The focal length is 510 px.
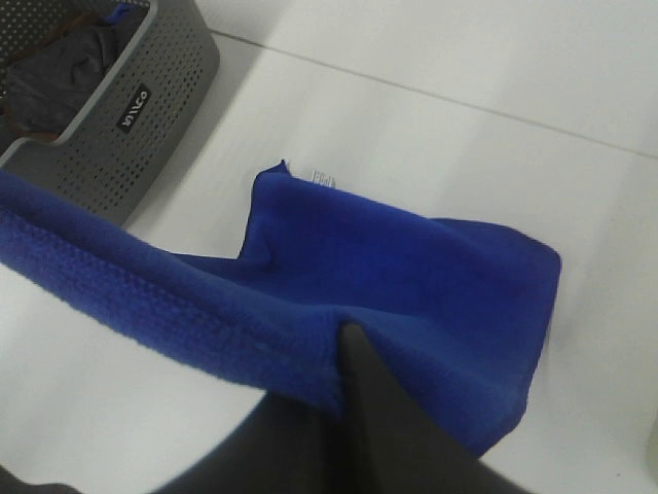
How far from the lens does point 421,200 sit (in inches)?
21.66

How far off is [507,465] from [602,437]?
0.086 meters

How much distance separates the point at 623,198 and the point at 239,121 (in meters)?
0.426

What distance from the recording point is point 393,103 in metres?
0.601

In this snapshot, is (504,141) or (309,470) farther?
(504,141)

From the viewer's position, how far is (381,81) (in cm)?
61.0

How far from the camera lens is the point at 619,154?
0.527 meters

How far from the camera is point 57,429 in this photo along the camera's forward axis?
534 millimetres

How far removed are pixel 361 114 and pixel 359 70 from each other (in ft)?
0.186

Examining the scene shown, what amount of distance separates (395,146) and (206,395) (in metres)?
0.333

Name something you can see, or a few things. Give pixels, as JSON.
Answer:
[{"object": "towel", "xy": [401, 268]}, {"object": "small whitish tag", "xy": [324, 178]}]

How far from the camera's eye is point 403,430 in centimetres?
7.5

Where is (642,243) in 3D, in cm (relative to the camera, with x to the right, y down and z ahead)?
(29.6, 1.3, 49.1)

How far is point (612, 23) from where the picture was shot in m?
0.577

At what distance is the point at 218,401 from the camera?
518 mm

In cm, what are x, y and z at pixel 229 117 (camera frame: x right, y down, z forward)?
(-12.1, -13.6, 62.9)

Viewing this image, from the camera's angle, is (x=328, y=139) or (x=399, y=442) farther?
(x=328, y=139)
